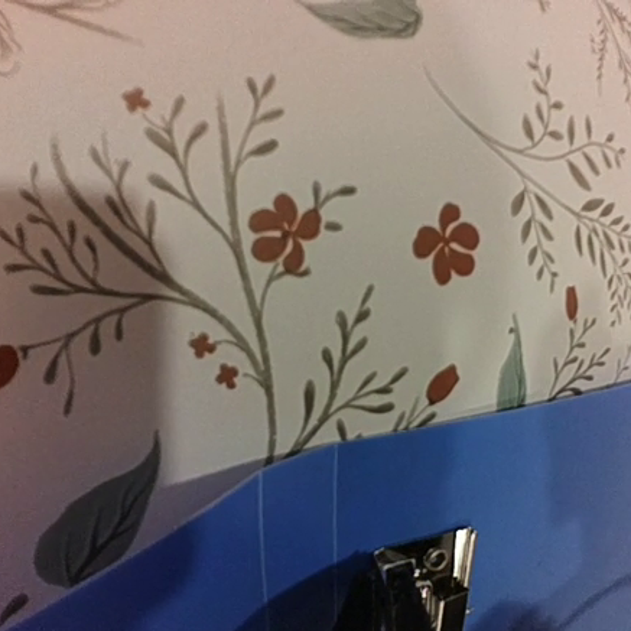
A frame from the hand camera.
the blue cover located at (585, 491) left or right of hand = right
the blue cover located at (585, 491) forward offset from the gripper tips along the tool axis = 4.8 centimeters
